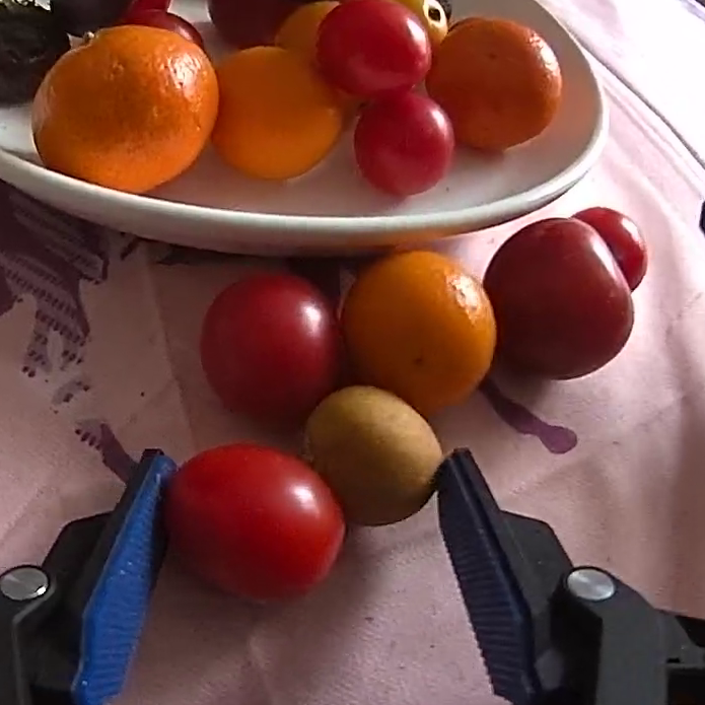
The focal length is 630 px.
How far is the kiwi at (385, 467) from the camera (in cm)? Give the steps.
Actual size ≈ 2.9 cm
Endpoints: (334, 392), (415, 512)
Size in the image = √((415 − 334)² + (512 − 392)²) = 145 px
Distance = focal length × actual size / size in the image = 630 × 2.9 / 145 = 12.6 cm
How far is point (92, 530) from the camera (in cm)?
9.4
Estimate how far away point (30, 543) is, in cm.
11.3
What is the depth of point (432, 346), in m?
0.128
